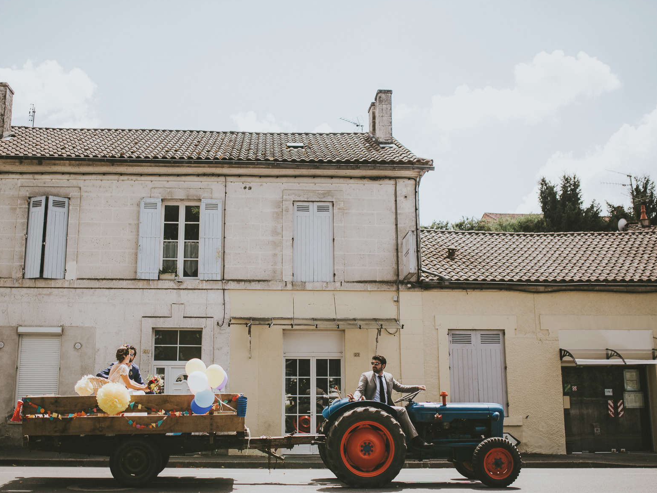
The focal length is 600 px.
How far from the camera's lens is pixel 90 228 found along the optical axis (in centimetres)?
1280

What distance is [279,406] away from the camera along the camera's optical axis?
12479 millimetres

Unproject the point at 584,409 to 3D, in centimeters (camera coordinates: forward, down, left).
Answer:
(1366, 363, -570)

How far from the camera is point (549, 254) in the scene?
15.3 metres

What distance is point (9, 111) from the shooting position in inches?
585

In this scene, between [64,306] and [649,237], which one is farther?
[649,237]

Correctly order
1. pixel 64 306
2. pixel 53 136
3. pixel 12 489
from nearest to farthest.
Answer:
pixel 12 489, pixel 64 306, pixel 53 136

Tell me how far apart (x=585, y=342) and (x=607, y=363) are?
60 cm

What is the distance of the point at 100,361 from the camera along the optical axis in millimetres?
12304

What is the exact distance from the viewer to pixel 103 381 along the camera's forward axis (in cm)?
766

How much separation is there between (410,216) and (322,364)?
3.80 m

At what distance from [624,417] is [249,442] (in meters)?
9.96

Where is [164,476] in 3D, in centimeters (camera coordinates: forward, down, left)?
(843, 325, 232)

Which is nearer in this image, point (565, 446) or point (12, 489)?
point (12, 489)

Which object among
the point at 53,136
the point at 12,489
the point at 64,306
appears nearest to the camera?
the point at 12,489

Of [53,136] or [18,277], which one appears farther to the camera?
[53,136]

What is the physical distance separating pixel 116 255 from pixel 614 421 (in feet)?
38.0

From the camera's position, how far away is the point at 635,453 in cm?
1340

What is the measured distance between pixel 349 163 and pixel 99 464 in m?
7.78

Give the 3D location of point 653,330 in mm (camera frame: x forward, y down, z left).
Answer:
(13682, 1868, -7223)

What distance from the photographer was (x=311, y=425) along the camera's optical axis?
12672mm

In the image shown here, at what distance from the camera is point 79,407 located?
23.5 ft

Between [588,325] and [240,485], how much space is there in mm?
9108
